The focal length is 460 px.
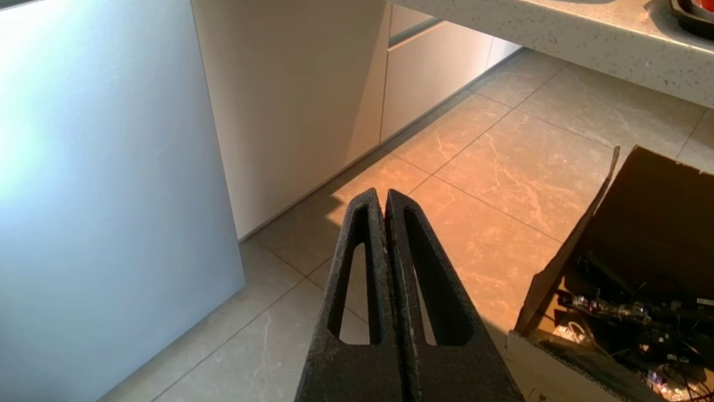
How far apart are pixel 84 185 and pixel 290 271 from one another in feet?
2.024

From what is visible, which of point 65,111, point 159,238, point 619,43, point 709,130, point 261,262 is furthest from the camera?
point 709,130

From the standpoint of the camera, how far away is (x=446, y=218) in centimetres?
138.7

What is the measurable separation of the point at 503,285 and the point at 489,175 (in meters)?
0.445

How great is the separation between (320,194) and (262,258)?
0.969 feet

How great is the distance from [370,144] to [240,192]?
19.90 inches

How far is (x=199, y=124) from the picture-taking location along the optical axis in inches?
31.97

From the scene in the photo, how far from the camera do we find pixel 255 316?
3.666ft

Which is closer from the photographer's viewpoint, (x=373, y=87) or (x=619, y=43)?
(x=619, y=43)

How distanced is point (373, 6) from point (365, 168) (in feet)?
1.771

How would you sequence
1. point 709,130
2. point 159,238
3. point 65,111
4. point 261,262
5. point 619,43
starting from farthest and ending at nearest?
point 709,130 → point 261,262 → point 159,238 → point 65,111 → point 619,43

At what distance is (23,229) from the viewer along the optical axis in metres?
0.650

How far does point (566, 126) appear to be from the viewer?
5.760ft

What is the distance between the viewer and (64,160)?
654 mm

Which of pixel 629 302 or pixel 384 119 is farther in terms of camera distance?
pixel 384 119

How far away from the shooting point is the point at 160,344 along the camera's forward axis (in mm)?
1004

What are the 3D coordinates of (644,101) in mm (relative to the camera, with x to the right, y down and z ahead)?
(1155, -398, 1898)

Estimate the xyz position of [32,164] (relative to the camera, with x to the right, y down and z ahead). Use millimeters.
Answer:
(-450, -50, 622)

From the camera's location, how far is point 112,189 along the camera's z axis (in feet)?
2.415

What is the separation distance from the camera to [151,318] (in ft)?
3.092

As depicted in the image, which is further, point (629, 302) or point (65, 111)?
point (629, 302)

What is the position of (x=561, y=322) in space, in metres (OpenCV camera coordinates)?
(0.476, 0.286, 1.082)

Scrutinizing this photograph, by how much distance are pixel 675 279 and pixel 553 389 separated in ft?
1.565
